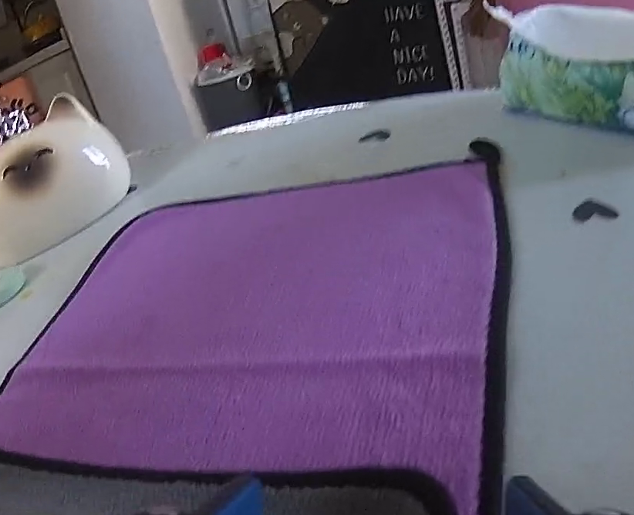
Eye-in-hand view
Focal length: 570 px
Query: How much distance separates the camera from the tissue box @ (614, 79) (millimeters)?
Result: 344mm
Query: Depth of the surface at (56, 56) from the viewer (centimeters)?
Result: 214.6cm
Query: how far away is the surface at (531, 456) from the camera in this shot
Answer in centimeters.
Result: 17.7cm
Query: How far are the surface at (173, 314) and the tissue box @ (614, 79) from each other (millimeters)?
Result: 323mm
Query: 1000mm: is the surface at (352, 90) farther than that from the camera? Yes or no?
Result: yes
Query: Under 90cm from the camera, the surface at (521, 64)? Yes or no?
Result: yes
